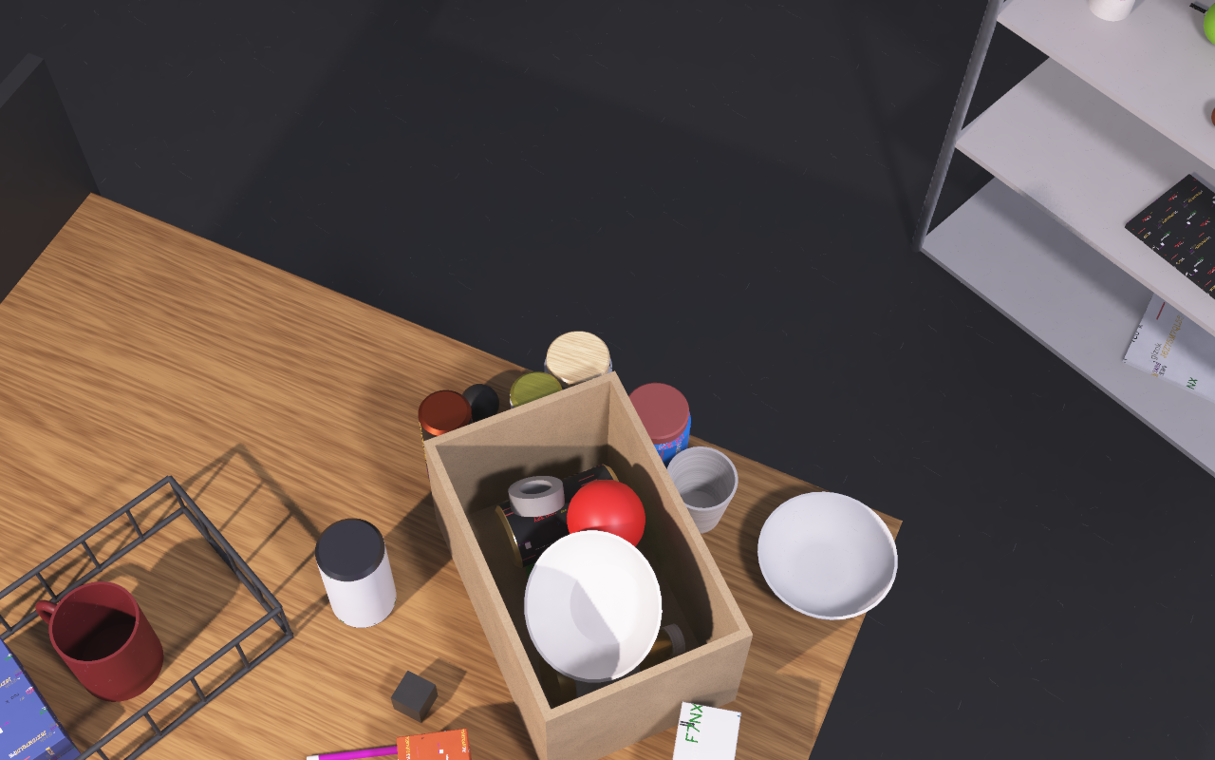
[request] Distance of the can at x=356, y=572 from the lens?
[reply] The camera's distance to the can at x=356, y=572 comes out to 1.44 m.
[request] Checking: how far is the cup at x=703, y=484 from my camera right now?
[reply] Measured from the camera, the cup at x=703, y=484 is 1.61 m away.
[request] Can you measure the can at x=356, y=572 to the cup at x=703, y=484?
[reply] The actual distance between the can at x=356, y=572 and the cup at x=703, y=484 is close to 0.39 m.
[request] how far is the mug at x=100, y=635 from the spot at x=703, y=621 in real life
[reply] The straight-line distance between the spot at x=703, y=621 and the mug at x=100, y=635 is 0.60 m.
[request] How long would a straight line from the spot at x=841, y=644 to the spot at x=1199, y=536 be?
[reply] The vector from the spot at x=841, y=644 to the spot at x=1199, y=536 has a length of 1.06 m.
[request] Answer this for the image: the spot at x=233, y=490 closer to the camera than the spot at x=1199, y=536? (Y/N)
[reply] Y
